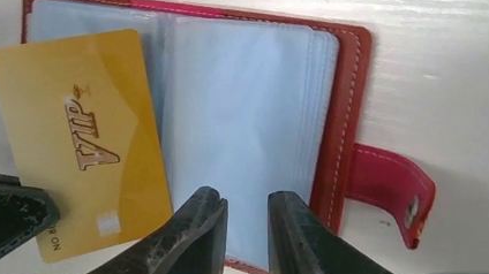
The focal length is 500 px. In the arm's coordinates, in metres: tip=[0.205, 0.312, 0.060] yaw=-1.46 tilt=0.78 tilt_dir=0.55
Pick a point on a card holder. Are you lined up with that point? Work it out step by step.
Card holder: pixel (258, 75)
Where the gripper would land if lowered vertically: (290, 171)
Error right in the picture ≈ -0.013 m
Error up in the picture ≈ 0.036 m
Picture right, in the arm's axes = (cos(yaw), sin(yaw)) = (cos(-1.46), sin(-1.46)) = (0.111, -0.994)
Picture up, in the arm's axes = (-sin(yaw), cos(yaw)) = (0.994, 0.111)
Move = error right * picture right + error up * picture up = -0.013 * (0.111, -0.994) + 0.036 * (0.994, 0.111) = (0.034, 0.017) m
Target = tip + move = (0.205, 0.312) + (0.034, 0.017) = (0.239, 0.329) m
Distance to move = sqrt(0.034^2 + 0.017^2) = 0.038 m
Lined up (within 0.02 m)? 0.038 >= 0.02, so no
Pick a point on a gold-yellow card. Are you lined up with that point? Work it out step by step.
Gold-yellow card: pixel (72, 81)
Where the gripper would land if lowered vertically: (290, 171)
Error right in the picture ≈ -0.078 m
Error up in the picture ≈ 0.033 m
Picture right, in the arm's axes = (cos(yaw), sin(yaw)) = (cos(-1.46), sin(-1.46)) = (0.111, -0.994)
Picture up, in the arm's axes = (-sin(yaw), cos(yaw)) = (0.994, 0.111)
Move = error right * picture right + error up * picture up = -0.078 * (0.111, -0.994) + 0.033 * (0.994, 0.111) = (0.024, 0.081) m
Target = tip + move = (0.205, 0.312) + (0.024, 0.081) = (0.229, 0.393) m
Distance to move = sqrt(0.024^2 + 0.081^2) = 0.084 m
Lined up (within 0.02 m)? 0.084 >= 0.02, so no
